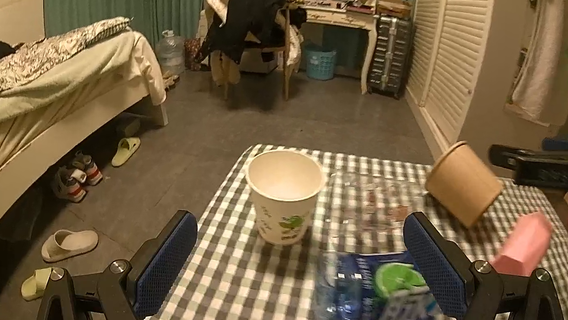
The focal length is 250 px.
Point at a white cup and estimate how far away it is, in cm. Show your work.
Location: (285, 180)
Edge pixels: (279, 149), (299, 240)
Size in pixels = √((299 − 279)² + (240 − 149)²) = 93 px
True size ≈ 9.5 cm
Depth = focal length × true size / size in pixels = 250 × 9.5 / 93 = 25.5 cm
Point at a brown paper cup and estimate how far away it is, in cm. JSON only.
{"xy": [462, 183], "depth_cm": 25.5}
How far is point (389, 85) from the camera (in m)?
2.090
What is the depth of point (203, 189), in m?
1.020
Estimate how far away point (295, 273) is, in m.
0.217
